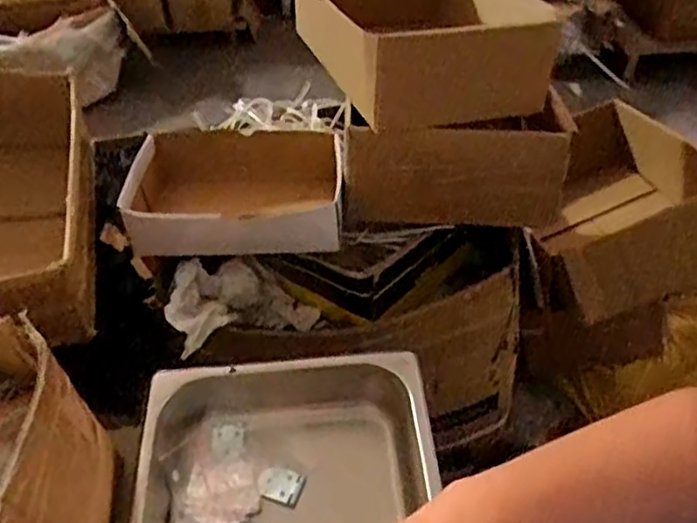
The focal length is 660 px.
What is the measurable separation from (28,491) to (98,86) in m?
2.49

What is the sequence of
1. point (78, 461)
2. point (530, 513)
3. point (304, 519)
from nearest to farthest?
1. point (530, 513)
2. point (78, 461)
3. point (304, 519)

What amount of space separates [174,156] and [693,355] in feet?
2.71

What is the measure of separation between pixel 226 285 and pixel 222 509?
274 millimetres

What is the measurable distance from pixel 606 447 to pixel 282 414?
362 millimetres

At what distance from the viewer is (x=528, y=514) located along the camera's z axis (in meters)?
0.36

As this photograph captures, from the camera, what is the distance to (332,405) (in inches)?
26.27

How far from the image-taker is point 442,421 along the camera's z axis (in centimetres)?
90.7

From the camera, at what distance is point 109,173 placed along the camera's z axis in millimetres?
1455

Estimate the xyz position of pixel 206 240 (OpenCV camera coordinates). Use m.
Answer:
(-0.153, -0.022, 0.716)

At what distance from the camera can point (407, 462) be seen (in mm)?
635

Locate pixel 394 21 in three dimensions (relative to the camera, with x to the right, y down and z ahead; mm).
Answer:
(69, -357, 972)

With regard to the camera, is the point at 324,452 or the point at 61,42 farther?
the point at 61,42

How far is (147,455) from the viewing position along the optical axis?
23.16 inches

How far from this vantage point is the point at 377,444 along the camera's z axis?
25.22 inches

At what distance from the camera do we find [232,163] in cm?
80.4

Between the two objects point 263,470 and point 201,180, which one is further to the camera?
point 201,180

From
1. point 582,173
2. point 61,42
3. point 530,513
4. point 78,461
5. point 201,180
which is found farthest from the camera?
point 61,42

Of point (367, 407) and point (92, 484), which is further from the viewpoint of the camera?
point (367, 407)

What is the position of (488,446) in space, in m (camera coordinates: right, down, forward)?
(0.206, 0.272, 0.957)

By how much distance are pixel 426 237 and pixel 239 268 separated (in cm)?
22.6

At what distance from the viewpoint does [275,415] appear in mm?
668

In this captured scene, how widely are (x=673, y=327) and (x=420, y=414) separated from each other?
1.903 ft
